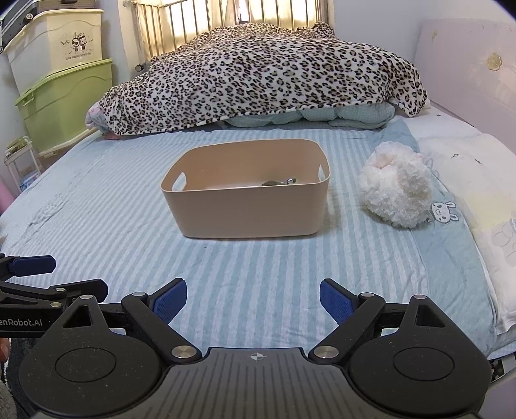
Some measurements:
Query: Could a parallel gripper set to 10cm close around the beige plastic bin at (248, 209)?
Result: No
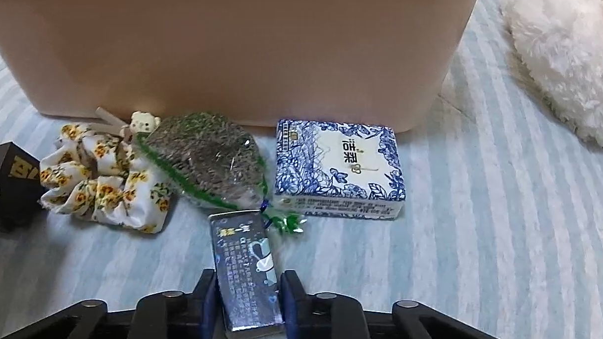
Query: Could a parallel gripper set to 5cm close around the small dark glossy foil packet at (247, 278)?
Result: Yes
